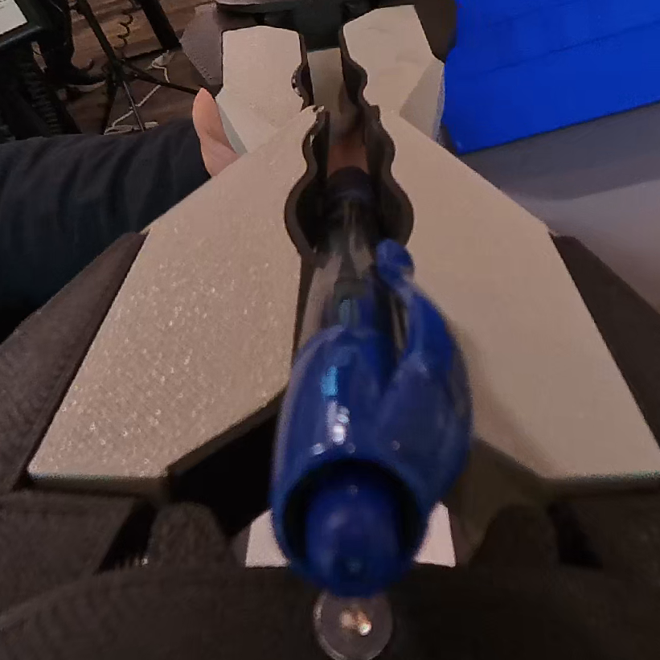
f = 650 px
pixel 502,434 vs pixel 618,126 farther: Pixel 618,126
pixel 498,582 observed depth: 58 mm
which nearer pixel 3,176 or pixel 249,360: Pixel 249,360
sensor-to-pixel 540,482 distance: 68 mm
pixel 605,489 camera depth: 68 mm
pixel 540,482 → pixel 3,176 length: 434 mm
